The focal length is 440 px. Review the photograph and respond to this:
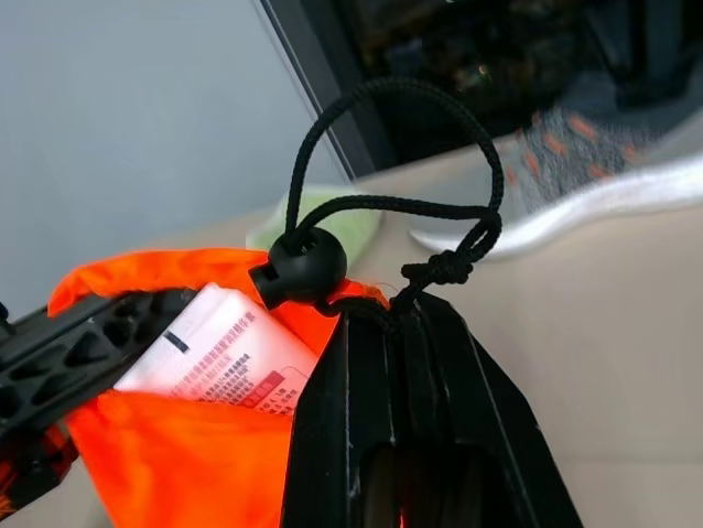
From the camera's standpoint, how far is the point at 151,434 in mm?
134

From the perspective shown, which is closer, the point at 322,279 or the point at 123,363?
the point at 322,279

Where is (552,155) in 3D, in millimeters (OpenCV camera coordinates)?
(162, -87, 350)

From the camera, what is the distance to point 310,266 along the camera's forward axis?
0.098 meters

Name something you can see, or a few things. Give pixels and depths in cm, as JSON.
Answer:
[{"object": "white tube", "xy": [225, 353], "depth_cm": 12.3}]

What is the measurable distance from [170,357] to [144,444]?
0.037 metres

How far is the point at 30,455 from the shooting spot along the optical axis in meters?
0.140

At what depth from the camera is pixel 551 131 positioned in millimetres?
350

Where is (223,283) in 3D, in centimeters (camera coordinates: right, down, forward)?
(-3.5, 0.5, 11.9)

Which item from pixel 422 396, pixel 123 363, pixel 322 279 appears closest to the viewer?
pixel 422 396

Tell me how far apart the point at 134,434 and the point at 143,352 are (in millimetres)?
33

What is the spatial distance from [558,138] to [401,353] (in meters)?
0.334

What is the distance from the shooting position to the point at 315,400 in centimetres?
6.6

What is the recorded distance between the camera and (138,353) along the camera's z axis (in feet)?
0.413

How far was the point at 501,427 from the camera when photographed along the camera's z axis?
2.43 inches

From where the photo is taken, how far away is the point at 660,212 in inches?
14.06

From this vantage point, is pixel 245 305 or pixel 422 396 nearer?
pixel 422 396
